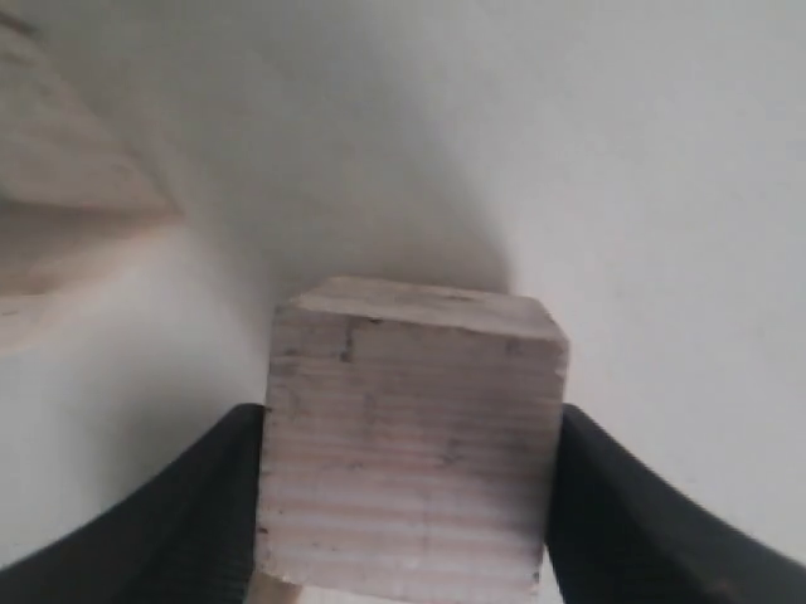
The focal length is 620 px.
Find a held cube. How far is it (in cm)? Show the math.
Position in the image: (414, 442)
Endpoints: (265, 426), (554, 459)
Size in the image = √((554 − 265)² + (459 − 426)²) = 291 px
Actual size ≈ 4.6 cm
Depth = focal length × actual size ÷ size in the image = 620 × 4.6 ÷ 291 = 9.8 cm
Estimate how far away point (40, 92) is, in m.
0.165
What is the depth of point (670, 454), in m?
0.155
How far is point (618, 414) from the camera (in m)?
0.156
